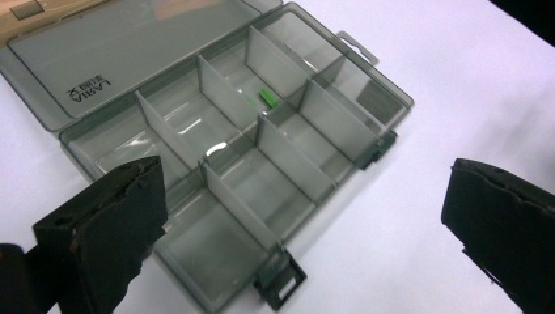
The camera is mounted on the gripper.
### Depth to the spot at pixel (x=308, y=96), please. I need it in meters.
0.212 m

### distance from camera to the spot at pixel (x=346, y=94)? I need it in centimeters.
25.1 cm

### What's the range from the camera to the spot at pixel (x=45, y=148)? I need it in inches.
7.4 in

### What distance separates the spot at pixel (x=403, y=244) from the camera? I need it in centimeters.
20.9 cm

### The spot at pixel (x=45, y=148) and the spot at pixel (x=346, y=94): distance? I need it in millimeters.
230 mm

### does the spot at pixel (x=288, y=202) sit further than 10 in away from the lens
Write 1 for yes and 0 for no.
0

